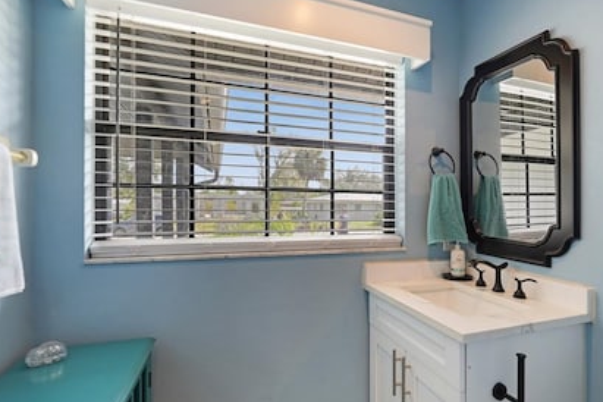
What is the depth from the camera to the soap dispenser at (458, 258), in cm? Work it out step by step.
Opposite edges: (457, 243), (457, 277)
Real size across the line of sight ≈ 17.3 cm
Apparent size = 277 − 243 = 34 px
Focal length ≈ 320 px
Depth = focal length × real size ÷ apparent size = 320 × 17.3 ÷ 34 = 162.8 cm
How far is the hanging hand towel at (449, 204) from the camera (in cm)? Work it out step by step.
Opposite edges: (446, 172), (448, 244)
Real size across the line of sight ≈ 35.6 cm
Apparent size = √((448 − 446)² + (244 − 172)²) = 72 px
Depth = focal length × real size ÷ apparent size = 320 × 35.6 ÷ 72 = 158.2 cm
